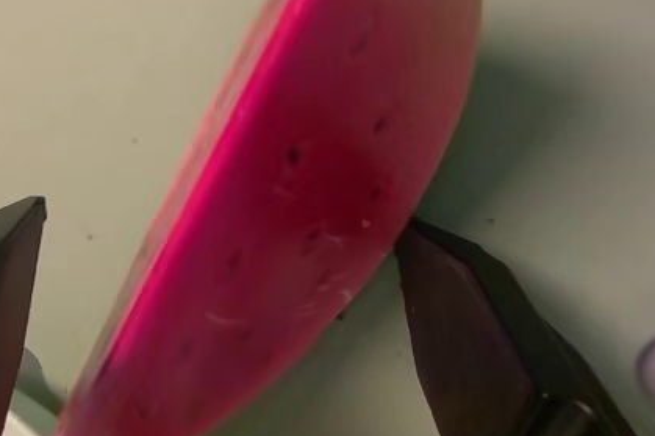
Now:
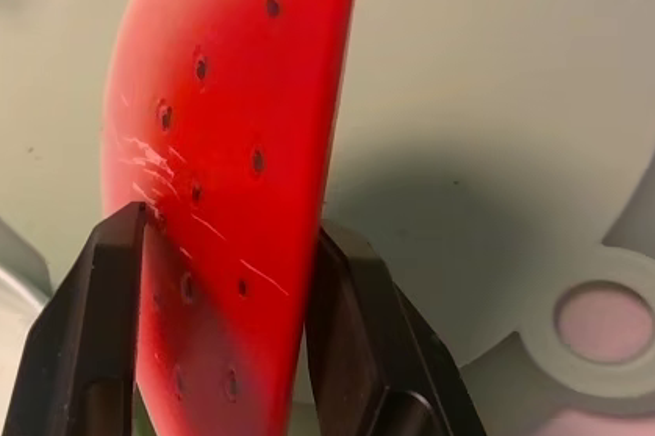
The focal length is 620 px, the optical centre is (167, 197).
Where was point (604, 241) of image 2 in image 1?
out of view
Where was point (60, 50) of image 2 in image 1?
out of view
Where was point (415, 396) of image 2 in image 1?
on the gripper
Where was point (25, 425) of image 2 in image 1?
on the gripper
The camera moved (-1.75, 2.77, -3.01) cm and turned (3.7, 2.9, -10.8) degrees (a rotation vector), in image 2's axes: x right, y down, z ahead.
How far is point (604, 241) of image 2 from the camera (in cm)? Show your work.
In image 1: out of view, so can't triangulate
Estimated depth ≈ 13.3 cm
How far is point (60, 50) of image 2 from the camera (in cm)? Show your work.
In image 1: out of view, so can't triangulate
Estimated depth ≈ 20.3 cm
